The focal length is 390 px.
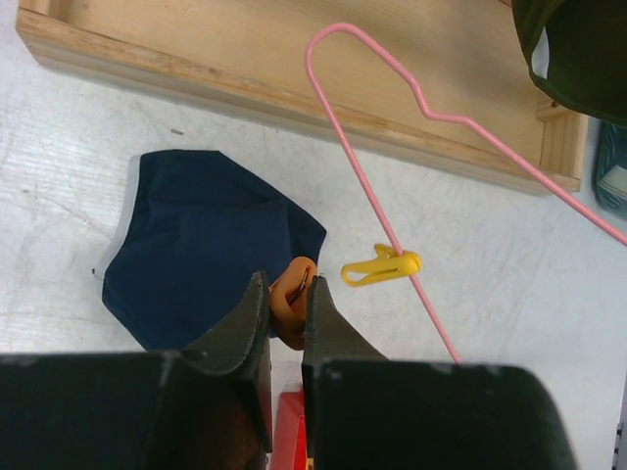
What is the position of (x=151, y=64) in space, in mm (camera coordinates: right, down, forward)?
(-115, -126, 274)

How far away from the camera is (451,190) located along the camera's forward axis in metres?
0.45

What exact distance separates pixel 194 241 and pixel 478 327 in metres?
0.36

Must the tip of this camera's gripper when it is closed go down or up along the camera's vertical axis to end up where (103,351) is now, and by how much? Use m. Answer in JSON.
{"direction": "down", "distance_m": 0.074}

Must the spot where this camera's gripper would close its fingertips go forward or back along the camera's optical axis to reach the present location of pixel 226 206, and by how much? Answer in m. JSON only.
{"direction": "forward", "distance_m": 0.171}

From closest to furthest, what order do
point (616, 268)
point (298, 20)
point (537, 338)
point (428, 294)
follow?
point (298, 20)
point (428, 294)
point (537, 338)
point (616, 268)

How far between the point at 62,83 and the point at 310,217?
22.8 cm

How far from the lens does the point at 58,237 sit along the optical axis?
0.979 feet

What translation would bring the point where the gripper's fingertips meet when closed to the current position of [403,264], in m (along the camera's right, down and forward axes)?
(0.060, -0.002, 0.083)

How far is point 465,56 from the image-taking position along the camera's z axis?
448mm

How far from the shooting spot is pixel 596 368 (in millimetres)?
569

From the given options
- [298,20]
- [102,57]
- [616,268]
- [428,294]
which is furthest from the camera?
[616,268]

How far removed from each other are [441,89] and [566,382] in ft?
1.46

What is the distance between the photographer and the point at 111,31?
0.30 meters

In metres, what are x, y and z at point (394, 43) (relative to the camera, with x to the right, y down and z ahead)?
(0.089, -0.210, 0.409)

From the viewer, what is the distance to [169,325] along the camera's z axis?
295 millimetres

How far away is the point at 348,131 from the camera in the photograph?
0.35 meters

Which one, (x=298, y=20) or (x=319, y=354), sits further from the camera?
(x=298, y=20)

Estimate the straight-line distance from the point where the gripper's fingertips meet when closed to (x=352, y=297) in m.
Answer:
0.26

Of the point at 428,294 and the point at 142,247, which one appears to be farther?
the point at 428,294

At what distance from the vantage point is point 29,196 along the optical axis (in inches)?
11.43

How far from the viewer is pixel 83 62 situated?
0.902 feet

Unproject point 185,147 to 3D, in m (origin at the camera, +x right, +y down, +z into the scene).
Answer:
(-0.109, -0.080, 0.334)

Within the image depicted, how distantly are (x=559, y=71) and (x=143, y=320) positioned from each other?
1.272ft

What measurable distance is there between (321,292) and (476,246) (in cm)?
39.8

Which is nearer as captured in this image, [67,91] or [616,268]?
[67,91]

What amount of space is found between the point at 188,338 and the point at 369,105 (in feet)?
0.94
